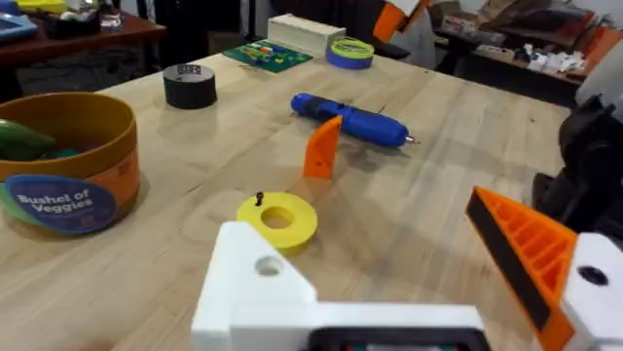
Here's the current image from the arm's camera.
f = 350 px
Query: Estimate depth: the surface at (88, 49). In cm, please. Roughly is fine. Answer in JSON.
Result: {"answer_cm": 114}
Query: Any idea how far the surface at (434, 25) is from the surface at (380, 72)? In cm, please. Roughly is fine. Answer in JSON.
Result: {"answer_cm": 121}
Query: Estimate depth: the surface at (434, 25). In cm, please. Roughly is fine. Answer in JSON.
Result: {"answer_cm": 185}
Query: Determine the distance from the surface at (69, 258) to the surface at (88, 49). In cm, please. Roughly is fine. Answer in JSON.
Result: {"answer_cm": 107}
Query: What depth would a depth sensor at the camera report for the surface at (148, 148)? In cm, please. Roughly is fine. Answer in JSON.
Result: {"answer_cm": 50}
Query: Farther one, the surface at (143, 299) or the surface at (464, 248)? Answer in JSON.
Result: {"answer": "surface at (464, 248)"}
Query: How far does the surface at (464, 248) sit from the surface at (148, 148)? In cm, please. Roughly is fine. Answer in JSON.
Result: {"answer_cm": 43}
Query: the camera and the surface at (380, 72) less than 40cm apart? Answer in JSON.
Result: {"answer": false}
